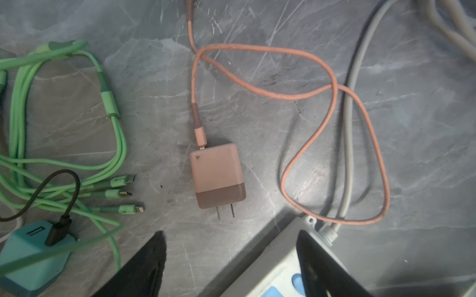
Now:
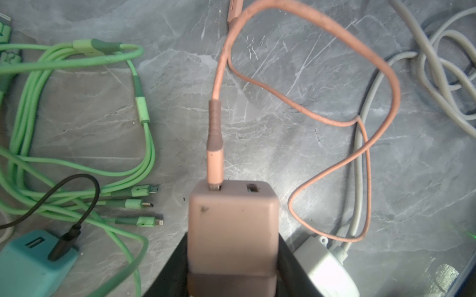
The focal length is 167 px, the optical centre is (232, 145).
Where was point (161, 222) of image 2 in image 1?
[141, 209]
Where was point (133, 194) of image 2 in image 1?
[112, 184]
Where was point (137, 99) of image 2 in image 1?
[101, 94]
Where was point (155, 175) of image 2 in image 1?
[132, 166]
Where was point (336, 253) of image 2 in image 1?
[325, 234]
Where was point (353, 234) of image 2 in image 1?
[343, 213]
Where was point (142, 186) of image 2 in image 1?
[120, 177]
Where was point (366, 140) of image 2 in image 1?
[359, 105]
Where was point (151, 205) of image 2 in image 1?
[128, 193]
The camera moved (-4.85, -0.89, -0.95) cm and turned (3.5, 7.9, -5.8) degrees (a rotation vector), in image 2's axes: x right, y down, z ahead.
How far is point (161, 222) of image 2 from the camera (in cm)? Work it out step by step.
Match in image 1: (141, 209)
Lens distortion: small
With the camera's turn undone = (141, 209) rotated by (-3.5, -7.9, 5.8) degrees = (98, 216)
Disparity in x = 98 - 161 = -63 px
Pixels from centre = 98 - 232 = -134 px
Depth = (focal length × move right - pixels from centre × move ahead) / disparity = (167 × (-4.85) - (-134) × (-0.95)) / (-63) = (-809.95 - 127.3) / (-63) = -937.25 / (-63) = 14.9 cm
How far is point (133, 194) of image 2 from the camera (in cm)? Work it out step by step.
Match in image 1: (112, 184)
Lens distortion: small
With the camera's turn undone = (112, 184) rotated by (-3.5, -7.9, 5.8) degrees = (66, 185)
Disparity in x = 66 - 133 = -67 px
Pixels from centre = 66 - 232 = -166 px
Depth = (focal length × move right - pixels from centre × move ahead) / disparity = (167 × (-4.85) - (-166) × (-0.95)) / (-67) = (-809.95 - 157.7) / (-67) = -967.65 / (-67) = 14.4 cm
